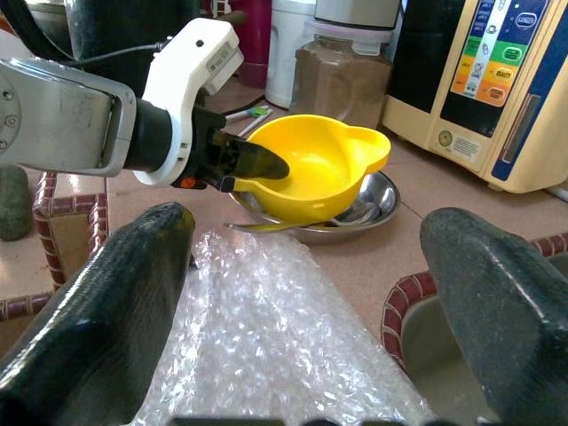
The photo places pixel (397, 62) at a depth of 0.480 metres.
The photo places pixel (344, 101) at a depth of 0.477 metres.
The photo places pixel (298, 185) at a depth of 0.320 metres.
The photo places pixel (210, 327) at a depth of 0.185 metres.
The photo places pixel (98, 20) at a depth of 0.385 metres.
